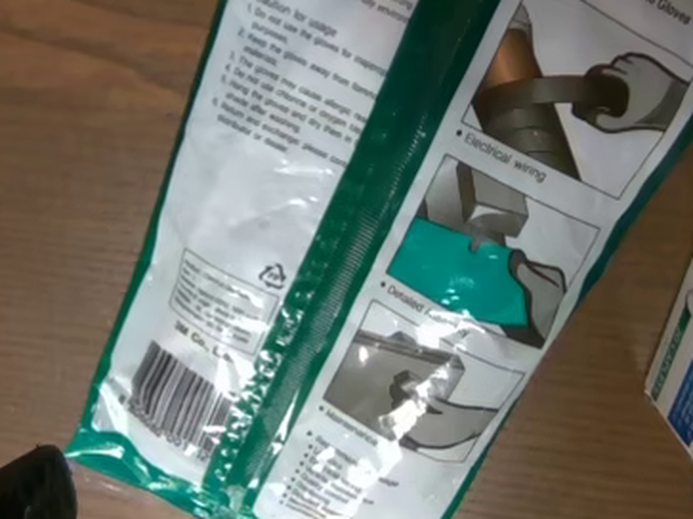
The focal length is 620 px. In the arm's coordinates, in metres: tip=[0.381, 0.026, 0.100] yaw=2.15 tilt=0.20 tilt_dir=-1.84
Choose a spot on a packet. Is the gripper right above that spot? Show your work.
Packet: at (386, 229)
Going straight down, the gripper lands at: (413, 302)
Error right in the picture ≈ -0.008 m
Error up in the picture ≈ 0.021 m
Picture right, in the arm's axes = (cos(yaw), sin(yaw)) = (cos(2.15), sin(2.15)) = (-0.547, 0.837)
Picture up, in the arm's axes = (-sin(yaw), cos(yaw)) = (-0.837, -0.547)
Move = error right × picture right + error up × picture up = -0.008 × (-0.547, 0.837) + 0.021 × (-0.837, -0.547) = (-0.013, -0.018) m
Goal = tip + move = (0.381, 0.026) + (-0.013, -0.018) = (0.368, 0.008) m
Distance to move = √((-0.013)² + (-0.018)²) = 0.022 m
Lined up (within 0.02 m)? 0.022 ≥ 0.02, so no
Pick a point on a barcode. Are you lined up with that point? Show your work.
Barcode: at (178, 403)
Going straight down, the gripper lands at: (413, 302)
Error right in the picture ≈ -0.080 m
Error up in the picture ≈ -0.043 m
Picture right, in the arm's axes = (cos(yaw), sin(yaw)) = (cos(2.15), sin(2.15)) = (-0.547, 0.837)
Picture up, in the arm's axes = (-sin(yaw), cos(yaw)) = (-0.837, -0.547)
Move = error right × picture right + error up × picture up = -0.080 × (-0.547, 0.837) + (-0.043) × (-0.837, -0.547) = (0.080, -0.043) m
Goal = tip + move = (0.381, 0.026) + (0.080, -0.043) = (0.461, -0.017) m
Distance to move = √(0.080² + (-0.043)²) = 0.091 m
Lined up (within 0.02 m)? 0.091 ≥ 0.02, so no
